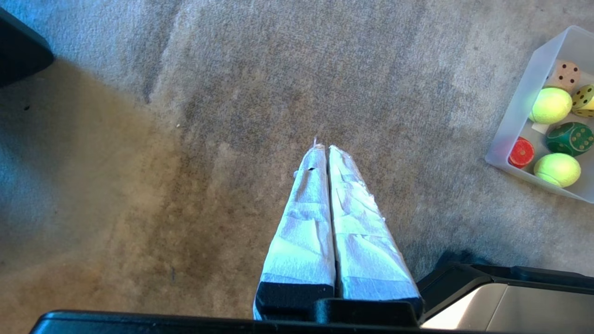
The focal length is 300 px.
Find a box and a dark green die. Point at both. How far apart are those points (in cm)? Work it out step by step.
Box: at (570, 47), depth ~ 53.8 cm
Dark green die: at (570, 138), depth ~ 53.4 cm
Difference in the image plane ~ 16.5 cm
Depth difference = 53.8 - 53.4 = 0.4 cm
Straight-line distance = sqrt(difference in the image plane**2 + depth difference**2) = sqrt(16.5**2 + 0.4**2) = 16.5 cm
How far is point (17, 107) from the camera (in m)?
0.568
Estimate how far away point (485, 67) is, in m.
0.578
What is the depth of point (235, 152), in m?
0.574
